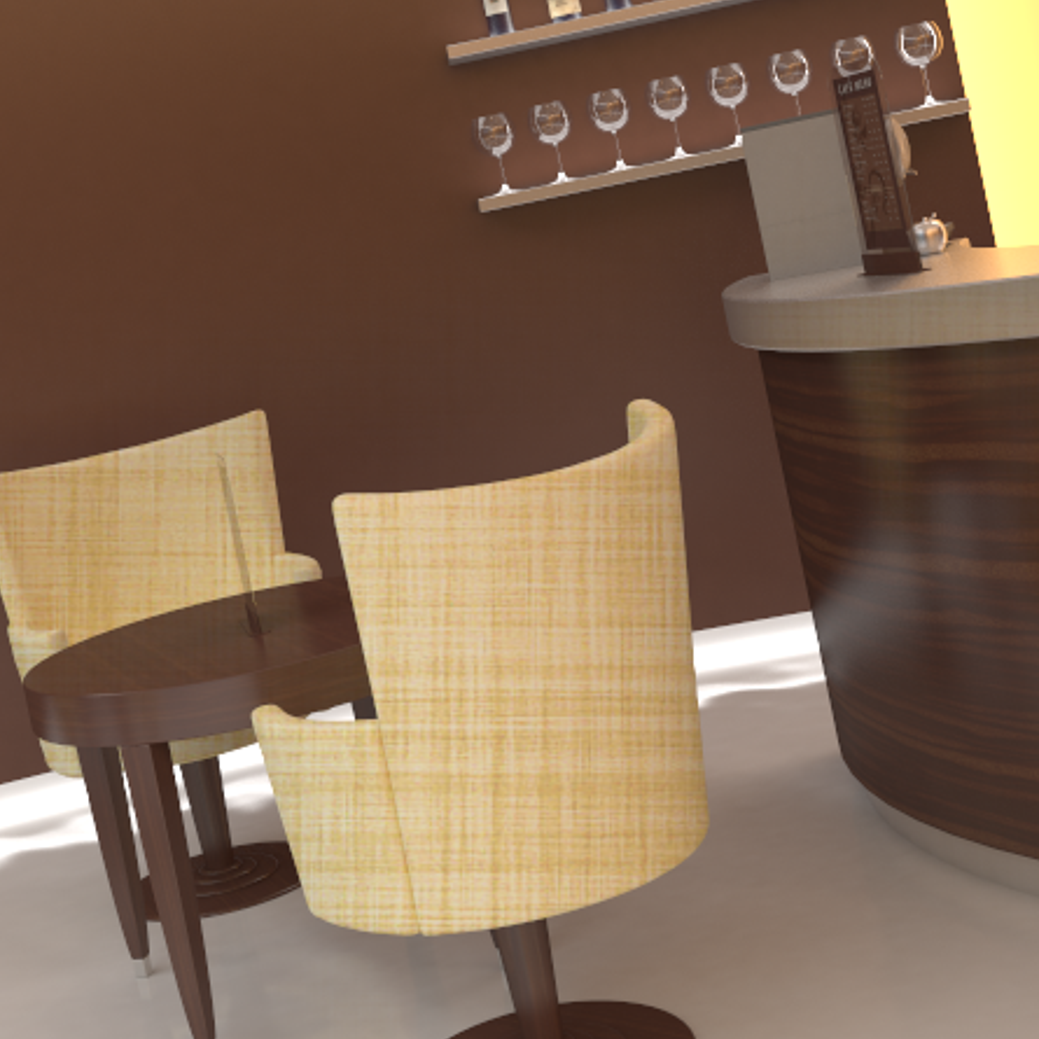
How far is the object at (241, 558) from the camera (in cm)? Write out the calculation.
Edges: (217, 456), (258, 637)
True span ≈ 35.9 cm
Apparent span = √((258 - 217)² + (637 - 456)²) = 186 px
Focal length ≈ 2070 px
Depth = focal length · true span / apparent span = 2070 · 35.9 / 186 = 399.5 cm
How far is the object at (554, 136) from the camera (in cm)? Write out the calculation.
Edges: (546, 102), (563, 182)
True span ≈ 22.5 cm
Apparent span = √((563 - 546)² + (182 - 102)²) = 82 px
Depth = focal length · true span / apparent span = 2070 · 22.5 / 82 = 568.0 cm
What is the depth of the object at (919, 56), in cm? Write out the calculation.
Edges: (915, 22), (932, 105)
True span ≈ 22.4 cm
Apparent span = √((932 - 915)² + (105 - 22)²) = 85 px
Depth = focal length · true span / apparent span = 2070 · 22.4 / 85 = 545.5 cm
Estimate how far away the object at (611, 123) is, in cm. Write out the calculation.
Edges: (617, 88), (617, 171)
True span ≈ 22.9 cm
Apparent span = 171 - 88 = 83 px
Depth = focal length · true span / apparent span = 2070 · 22.9 / 83 = 571.1 cm
